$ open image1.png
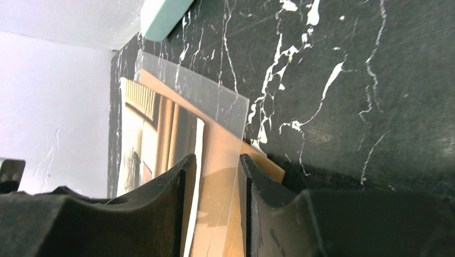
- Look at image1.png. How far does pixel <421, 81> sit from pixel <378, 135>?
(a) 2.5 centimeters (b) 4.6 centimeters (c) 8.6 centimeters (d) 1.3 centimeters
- a
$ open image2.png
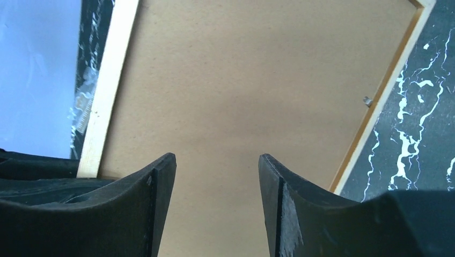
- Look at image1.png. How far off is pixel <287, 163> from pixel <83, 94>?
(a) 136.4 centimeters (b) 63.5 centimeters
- b
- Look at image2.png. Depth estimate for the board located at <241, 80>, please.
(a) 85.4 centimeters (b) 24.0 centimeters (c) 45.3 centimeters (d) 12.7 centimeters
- b
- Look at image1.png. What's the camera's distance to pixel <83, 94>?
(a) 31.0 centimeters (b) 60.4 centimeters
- b
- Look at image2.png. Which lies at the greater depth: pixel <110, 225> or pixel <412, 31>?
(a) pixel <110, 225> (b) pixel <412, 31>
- b
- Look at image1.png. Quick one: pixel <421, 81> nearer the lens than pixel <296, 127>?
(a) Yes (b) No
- a
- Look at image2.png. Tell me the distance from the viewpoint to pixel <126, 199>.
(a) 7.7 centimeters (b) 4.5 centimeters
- a
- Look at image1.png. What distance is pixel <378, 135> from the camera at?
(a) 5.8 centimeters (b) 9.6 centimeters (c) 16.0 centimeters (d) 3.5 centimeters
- b
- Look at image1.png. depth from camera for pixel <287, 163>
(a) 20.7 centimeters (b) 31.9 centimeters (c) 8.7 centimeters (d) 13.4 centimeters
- d
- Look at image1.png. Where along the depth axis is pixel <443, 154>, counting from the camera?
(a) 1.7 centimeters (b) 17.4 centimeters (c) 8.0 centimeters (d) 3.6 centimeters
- c
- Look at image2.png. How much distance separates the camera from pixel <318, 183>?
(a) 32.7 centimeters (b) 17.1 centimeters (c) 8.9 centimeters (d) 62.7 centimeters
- a
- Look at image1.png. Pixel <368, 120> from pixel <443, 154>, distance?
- 2.7 centimeters
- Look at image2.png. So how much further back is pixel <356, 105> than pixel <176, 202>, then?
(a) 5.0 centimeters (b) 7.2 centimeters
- a
